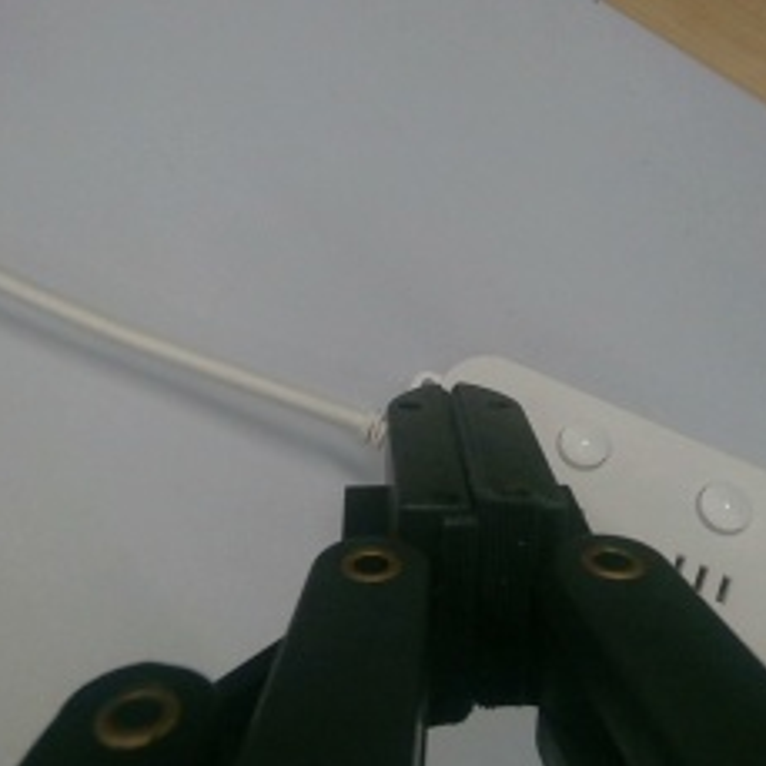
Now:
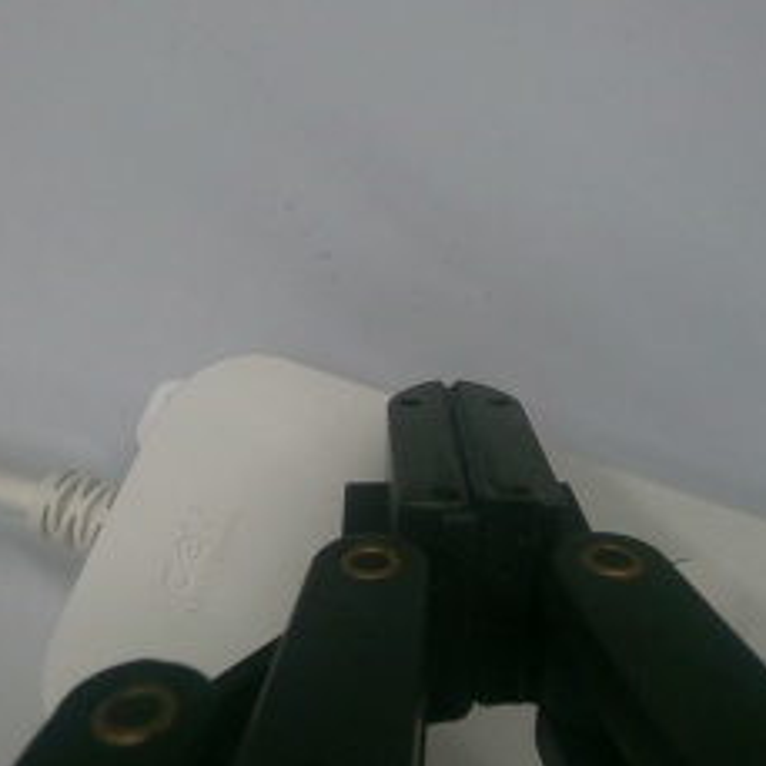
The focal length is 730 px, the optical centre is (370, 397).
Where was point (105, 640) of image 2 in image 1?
hidden
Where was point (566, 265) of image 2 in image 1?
[654, 336]
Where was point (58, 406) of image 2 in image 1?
[349, 383]
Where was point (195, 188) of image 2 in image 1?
[430, 268]
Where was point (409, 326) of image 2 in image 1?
[557, 361]
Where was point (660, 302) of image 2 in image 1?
[711, 364]
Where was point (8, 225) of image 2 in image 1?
[318, 277]
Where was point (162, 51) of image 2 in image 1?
[410, 184]
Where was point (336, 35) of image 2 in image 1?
[517, 184]
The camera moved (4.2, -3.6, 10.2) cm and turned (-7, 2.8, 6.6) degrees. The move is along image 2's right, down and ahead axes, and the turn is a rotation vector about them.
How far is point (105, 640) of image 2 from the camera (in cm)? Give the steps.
Same point in image 1: hidden, so can't triangulate
Depth by eye ~ 10.3 cm
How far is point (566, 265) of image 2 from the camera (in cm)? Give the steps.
Same point in image 1: (654, 336)
Lens distortion: small
Without the rotation = (654, 336) rotated by (7, -2.8, -6.6) degrees = (605, 216)
Disparity in y = 216 - 265 = -49 px
Pixels from centre = 216 - 397 = -181 px
Depth = (focal length * move down - pixels from centre * move ahead) / disparity = (730 * (-3.6) - (-181) * 10.2) / (-49) = (-2628 - (-1846.2)) / (-49) = -781.8 / (-49) = 16.0 cm
